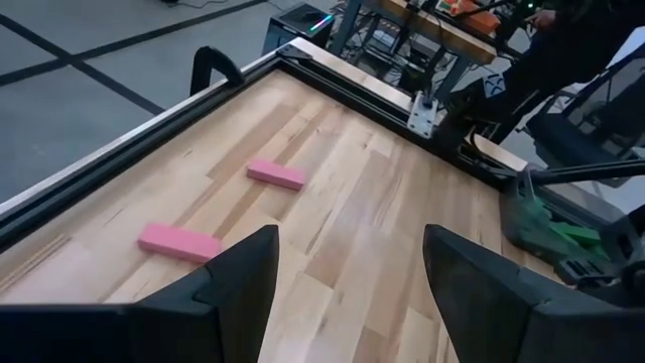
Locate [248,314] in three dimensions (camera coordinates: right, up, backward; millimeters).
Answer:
(-17, -29, -73)

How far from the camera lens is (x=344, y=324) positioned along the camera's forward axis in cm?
34.1

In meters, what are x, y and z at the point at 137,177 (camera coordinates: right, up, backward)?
(-0.214, 0.007, -0.372)

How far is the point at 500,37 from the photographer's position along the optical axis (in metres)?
1.53

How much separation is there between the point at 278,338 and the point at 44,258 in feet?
0.72

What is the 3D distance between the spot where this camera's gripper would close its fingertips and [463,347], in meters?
0.04

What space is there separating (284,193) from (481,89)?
388 mm

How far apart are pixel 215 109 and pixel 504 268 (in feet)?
1.62

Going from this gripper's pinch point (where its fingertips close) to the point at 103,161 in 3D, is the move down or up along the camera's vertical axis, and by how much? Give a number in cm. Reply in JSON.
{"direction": "up", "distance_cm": 4.4}

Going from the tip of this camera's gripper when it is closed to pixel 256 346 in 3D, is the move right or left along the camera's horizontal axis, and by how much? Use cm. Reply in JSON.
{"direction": "left", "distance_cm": 2.7}

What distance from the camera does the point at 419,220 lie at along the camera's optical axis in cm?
49.4

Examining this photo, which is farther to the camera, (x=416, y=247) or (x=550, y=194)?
(x=550, y=194)

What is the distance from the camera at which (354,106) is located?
643 millimetres

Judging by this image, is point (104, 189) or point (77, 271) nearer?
point (77, 271)

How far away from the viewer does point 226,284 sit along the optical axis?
0.07 meters

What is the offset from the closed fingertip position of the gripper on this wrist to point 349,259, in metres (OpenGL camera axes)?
(0.020, -0.073, -0.289)

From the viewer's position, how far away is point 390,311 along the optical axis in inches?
14.59

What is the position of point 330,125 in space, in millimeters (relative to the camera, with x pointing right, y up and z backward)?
(10, 104, -581)

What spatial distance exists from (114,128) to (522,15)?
1.96 meters

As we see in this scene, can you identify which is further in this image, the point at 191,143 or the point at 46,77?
the point at 46,77

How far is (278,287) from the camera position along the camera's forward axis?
0.34 metres

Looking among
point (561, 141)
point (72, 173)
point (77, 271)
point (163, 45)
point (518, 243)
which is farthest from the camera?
point (163, 45)

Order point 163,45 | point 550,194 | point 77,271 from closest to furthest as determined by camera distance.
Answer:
point 77,271 → point 550,194 → point 163,45

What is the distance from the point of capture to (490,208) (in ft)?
1.91

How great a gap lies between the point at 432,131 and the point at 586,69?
0.835ft

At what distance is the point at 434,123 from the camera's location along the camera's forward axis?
678mm

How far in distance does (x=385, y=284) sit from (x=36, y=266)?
0.34m
